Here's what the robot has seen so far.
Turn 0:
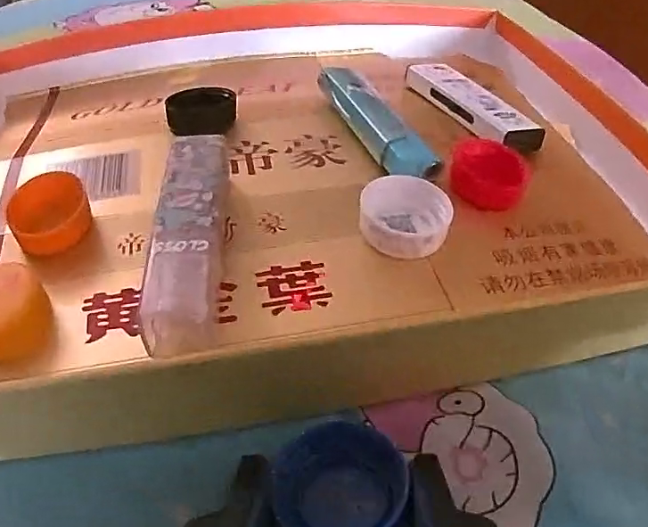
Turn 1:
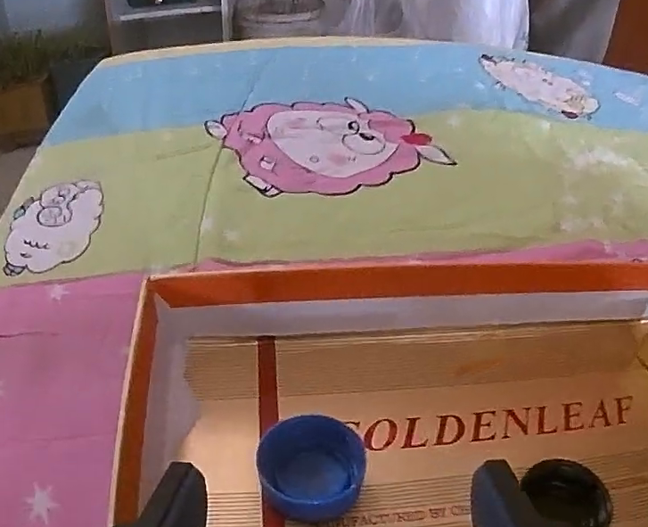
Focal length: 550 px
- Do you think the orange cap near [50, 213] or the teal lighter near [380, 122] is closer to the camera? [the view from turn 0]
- The orange cap, it seems.
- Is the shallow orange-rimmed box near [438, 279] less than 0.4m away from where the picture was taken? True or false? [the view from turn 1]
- true
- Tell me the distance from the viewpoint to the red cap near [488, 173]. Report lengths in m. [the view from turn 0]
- The camera is 0.204m from the red cap near [488, 173].
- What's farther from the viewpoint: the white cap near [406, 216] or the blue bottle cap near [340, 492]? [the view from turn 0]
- the white cap
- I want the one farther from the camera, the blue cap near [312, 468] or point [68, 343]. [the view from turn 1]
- The farther one is point [68, 343].
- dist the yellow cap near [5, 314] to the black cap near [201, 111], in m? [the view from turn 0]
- Around 0.113m.
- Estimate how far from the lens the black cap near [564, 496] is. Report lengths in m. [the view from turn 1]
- Roughly 0.136m.
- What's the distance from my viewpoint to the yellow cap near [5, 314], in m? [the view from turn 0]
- That's 0.140m.
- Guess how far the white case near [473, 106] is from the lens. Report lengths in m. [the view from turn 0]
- Its depth is about 0.232m.
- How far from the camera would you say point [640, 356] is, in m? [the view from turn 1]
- Close to 0.191m.
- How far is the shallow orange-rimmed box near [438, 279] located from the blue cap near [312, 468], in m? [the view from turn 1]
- Best guess: 0.075m.
